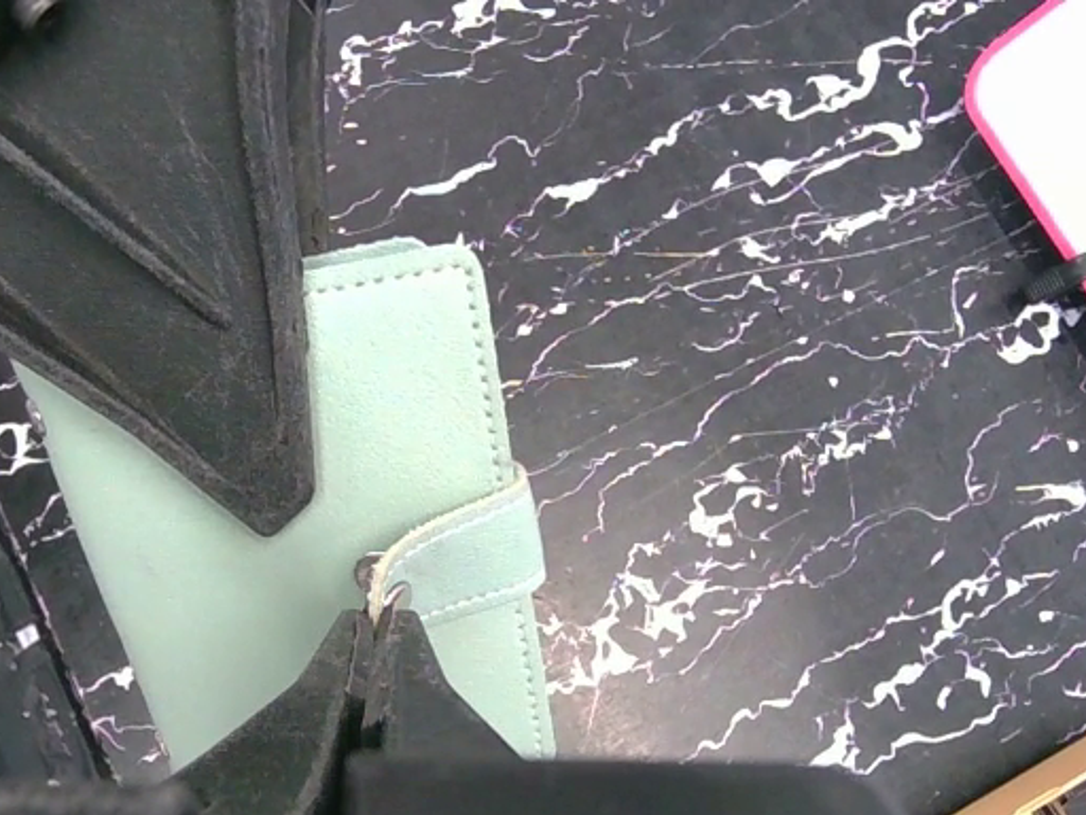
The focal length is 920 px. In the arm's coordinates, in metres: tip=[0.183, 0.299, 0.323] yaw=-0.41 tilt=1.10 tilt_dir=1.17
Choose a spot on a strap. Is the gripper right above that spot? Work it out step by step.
Strap: pixel (469, 561)
Going straight down, the gripper lands at: (420, 694)
Gap right in the picture ≈ 0.015 m
Gap up in the picture ≈ 0.012 m
Picture right, in the arm's axes = (cos(yaw), sin(yaw)) = (cos(-0.41), sin(-0.41)) = (0.917, -0.399)
Picture up, in the arm's axes = (-sin(yaw), cos(yaw)) = (0.399, 0.917)
Move = gap right × picture right + gap up × picture up = 0.015 × (0.917, -0.399) + 0.012 × (0.399, 0.917) = (0.019, 0.005) m
New position = tip + move = (0.183, 0.299) + (0.019, 0.005) = (0.202, 0.304) m
Length of the move = √(0.019² + 0.005²) = 0.01965 m
Lined up (within 0.02 m)? 0.01965 < 0.02, so yes
